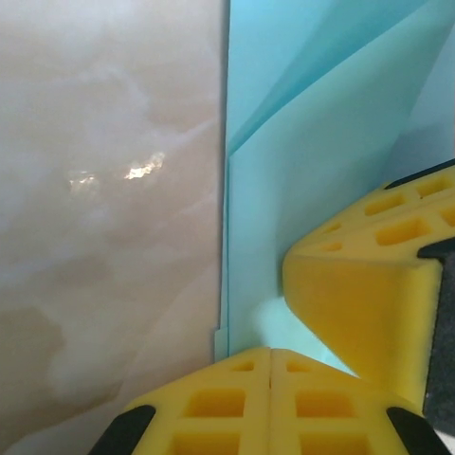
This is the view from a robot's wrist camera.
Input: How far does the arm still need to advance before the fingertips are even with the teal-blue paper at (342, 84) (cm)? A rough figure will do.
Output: 3 cm.
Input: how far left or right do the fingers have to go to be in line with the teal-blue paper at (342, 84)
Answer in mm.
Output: 18 mm to the right.
